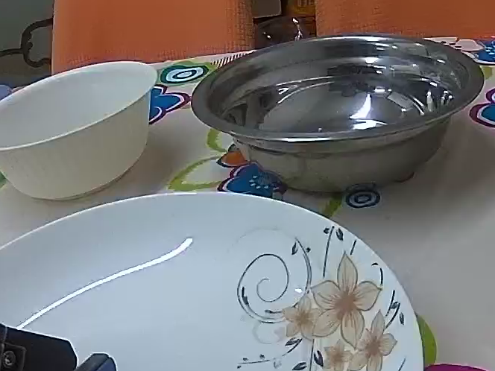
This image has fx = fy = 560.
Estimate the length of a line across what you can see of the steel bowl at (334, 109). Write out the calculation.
True span ≈ 11.6 cm
Edge pixels: (198, 119), (462, 110)
Span in the image = √((462 − 198)² + (119 − 110)²) = 264 px
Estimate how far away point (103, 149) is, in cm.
27.2
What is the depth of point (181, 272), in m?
0.192
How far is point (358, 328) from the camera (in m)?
0.147
